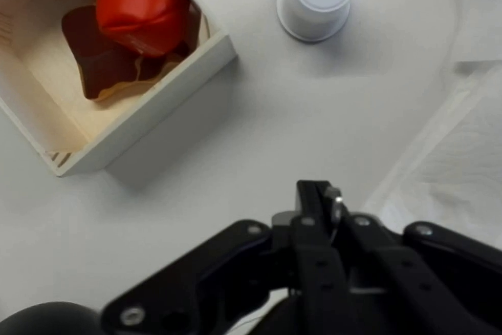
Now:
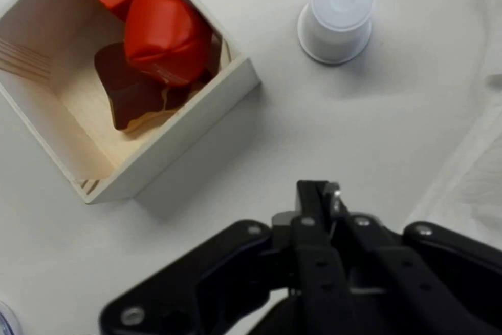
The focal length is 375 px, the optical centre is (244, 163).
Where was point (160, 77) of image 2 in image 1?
[135, 47]
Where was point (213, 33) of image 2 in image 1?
[191, 3]
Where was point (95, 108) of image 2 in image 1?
[63, 75]
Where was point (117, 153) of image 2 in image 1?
[88, 124]
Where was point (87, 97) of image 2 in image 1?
[54, 62]
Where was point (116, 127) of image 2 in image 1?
[86, 96]
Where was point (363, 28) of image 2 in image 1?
[342, 9]
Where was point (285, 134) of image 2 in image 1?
[260, 110]
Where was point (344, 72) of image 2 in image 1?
[321, 50]
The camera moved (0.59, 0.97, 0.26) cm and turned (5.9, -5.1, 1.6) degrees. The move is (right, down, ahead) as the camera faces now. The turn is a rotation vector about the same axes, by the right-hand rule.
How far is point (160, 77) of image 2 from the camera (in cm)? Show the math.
In image 1: (135, 47)
Lens distortion: small
With the camera's turn undone = (135, 47) rotated by (-5.9, 5.1, -1.6) degrees = (170, 93)
Parallax in y = 93 − 77 = 16 px
Pixels from centre = 93 − 163 = -70 px
Depth = (focal length × move down − pixels from centre × move ahead) / parallax = (375 × 0.97 − (-70) × 0.26) / 16 = (363.75 − (-18.2)) / 16 = 381.95 / 16 = 23.9 cm
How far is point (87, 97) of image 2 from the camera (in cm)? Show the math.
In image 1: (54, 62)
Lens distortion: small
With the camera's turn undone = (54, 62) rotated by (-5.9, 5.1, -1.6) degrees = (96, 110)
Parallax in y = 110 − 97 = 13 px
Pixels from centre = 110 − 163 = -53 px
Depth = (focal length × move down − pixels from centre × move ahead) / parallax = (375 × 0.97 − (-53) × 0.26) / 13 = (363.75 − (-13.78)) / 13 = 377.53 / 13 = 29.0 cm
